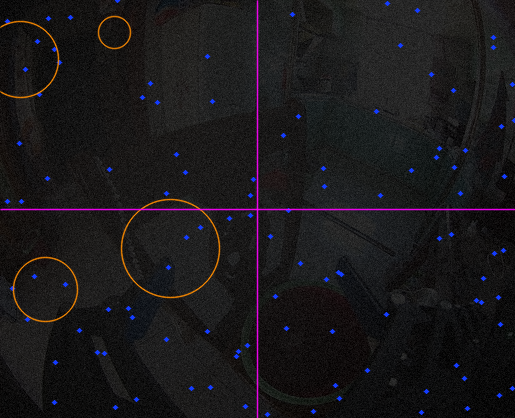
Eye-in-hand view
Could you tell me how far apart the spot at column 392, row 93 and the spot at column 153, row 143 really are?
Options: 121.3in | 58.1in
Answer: 121.3in
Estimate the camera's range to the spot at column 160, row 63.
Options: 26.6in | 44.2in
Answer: 44.2in
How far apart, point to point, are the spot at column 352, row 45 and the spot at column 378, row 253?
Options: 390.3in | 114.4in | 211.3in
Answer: 114.4in
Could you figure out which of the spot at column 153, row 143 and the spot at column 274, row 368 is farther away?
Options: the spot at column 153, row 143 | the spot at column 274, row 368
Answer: the spot at column 274, row 368
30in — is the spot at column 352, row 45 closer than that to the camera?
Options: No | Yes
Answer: No
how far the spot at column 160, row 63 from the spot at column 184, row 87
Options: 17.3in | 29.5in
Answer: 17.3in
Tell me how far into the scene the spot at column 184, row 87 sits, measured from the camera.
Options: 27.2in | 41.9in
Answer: 41.9in
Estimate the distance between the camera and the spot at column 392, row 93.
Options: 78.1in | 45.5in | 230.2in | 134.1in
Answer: 78.1in
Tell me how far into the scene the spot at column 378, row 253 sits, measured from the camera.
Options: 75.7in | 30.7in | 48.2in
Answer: 48.2in
